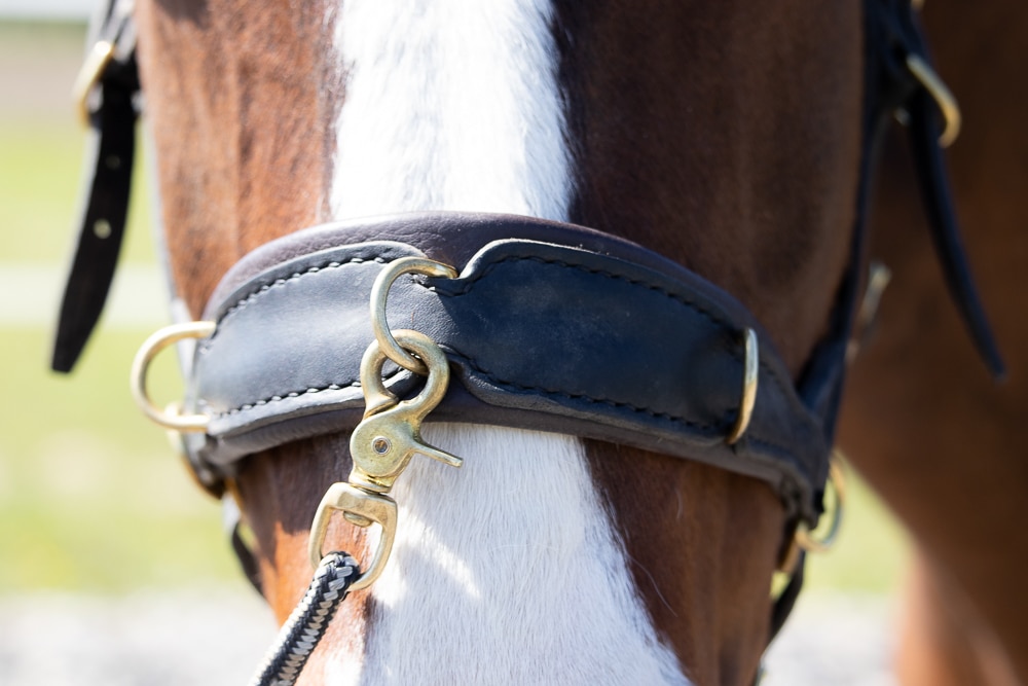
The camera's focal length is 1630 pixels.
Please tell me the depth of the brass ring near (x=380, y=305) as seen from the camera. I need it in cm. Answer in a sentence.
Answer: The photo places the brass ring near (x=380, y=305) at a depth of 52.1 cm.
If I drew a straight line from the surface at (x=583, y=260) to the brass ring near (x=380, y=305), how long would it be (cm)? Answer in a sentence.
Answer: Measured point to point, the surface at (x=583, y=260) and the brass ring near (x=380, y=305) are 7.0 cm apart.
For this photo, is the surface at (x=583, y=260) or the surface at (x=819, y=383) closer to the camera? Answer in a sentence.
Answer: Between the surface at (x=583, y=260) and the surface at (x=819, y=383), the one closer to the camera is the surface at (x=583, y=260).
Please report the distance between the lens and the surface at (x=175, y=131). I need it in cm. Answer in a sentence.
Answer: From where the picture was taken, the surface at (x=175, y=131) is about 65.5 cm away.
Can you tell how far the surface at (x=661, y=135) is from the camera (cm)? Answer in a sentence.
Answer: The surface at (x=661, y=135) sits 57.3 cm from the camera.
